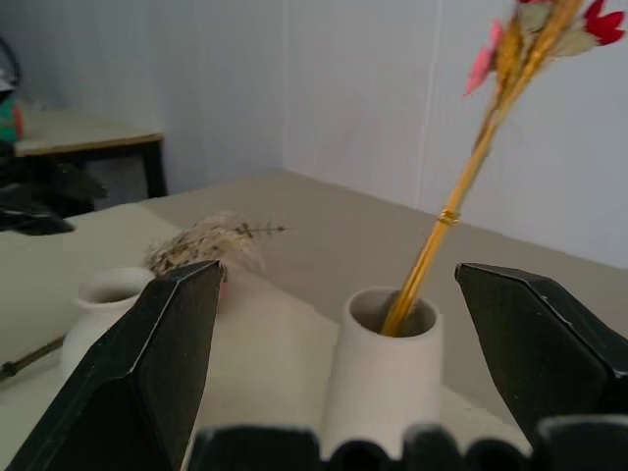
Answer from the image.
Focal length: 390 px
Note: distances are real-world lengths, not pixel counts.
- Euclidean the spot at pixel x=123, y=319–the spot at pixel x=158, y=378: 1.2 centimeters
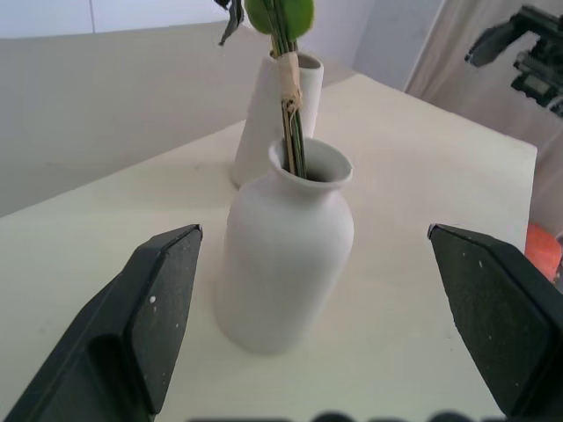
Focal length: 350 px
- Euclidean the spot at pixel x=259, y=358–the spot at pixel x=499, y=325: 19.6 centimeters
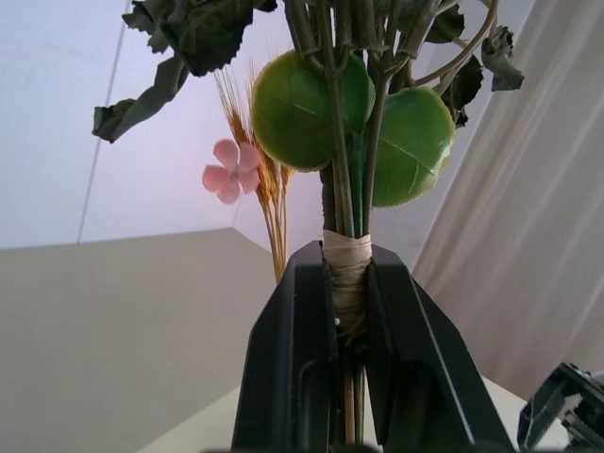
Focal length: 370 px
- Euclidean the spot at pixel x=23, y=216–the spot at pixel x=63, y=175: 8.0 centimeters
